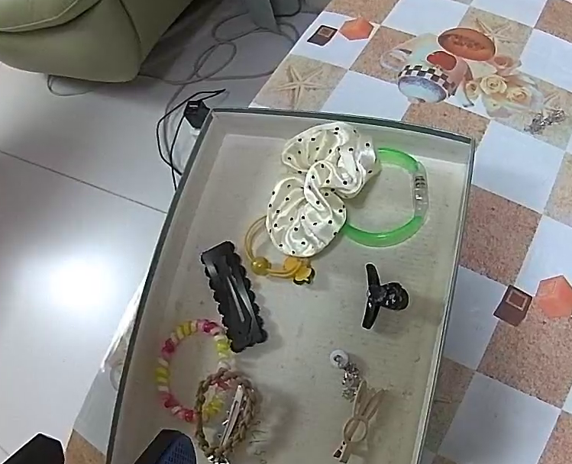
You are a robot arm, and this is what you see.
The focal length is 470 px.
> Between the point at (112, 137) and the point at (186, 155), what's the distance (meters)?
0.277 meters
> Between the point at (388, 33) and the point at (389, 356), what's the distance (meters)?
0.296 meters
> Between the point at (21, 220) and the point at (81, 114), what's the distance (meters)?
0.355 meters
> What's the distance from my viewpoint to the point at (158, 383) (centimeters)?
33.2 centimeters
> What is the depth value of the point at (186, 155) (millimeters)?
1139 millimeters
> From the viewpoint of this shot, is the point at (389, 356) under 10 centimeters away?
nope
